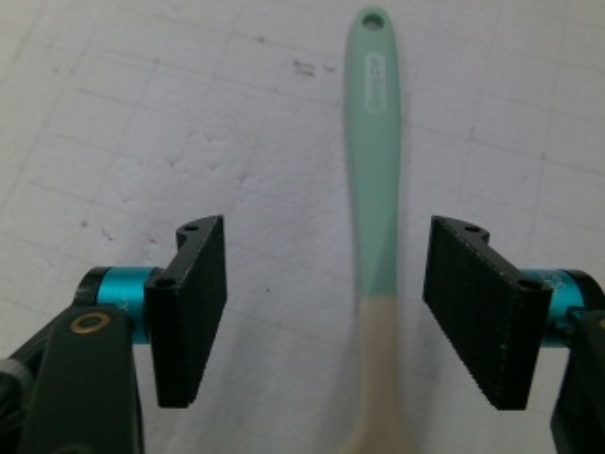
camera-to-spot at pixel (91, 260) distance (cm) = 13.5
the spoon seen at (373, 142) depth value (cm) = 14.2
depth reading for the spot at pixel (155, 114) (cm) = 14.9
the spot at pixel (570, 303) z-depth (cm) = 7.6
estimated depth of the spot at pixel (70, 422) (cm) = 4.8
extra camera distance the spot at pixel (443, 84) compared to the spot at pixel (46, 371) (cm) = 9.5
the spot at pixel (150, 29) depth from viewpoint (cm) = 16.0
